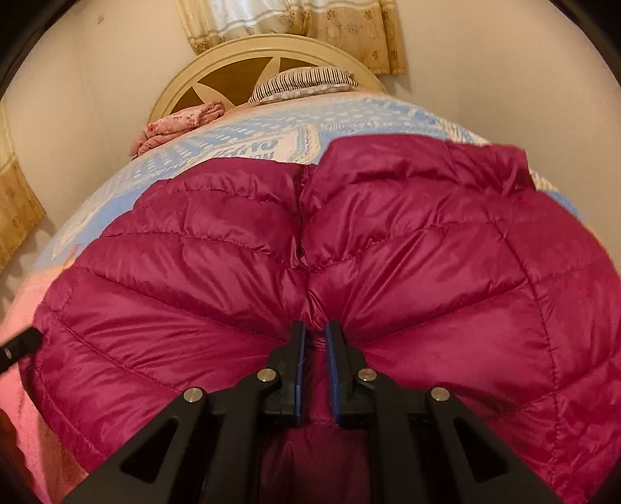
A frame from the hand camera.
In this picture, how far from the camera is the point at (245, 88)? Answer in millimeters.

1184

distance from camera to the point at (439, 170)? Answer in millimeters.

142

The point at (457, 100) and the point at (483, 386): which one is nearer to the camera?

point at (483, 386)

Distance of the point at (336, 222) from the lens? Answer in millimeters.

136

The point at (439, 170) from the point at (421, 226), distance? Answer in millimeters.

57

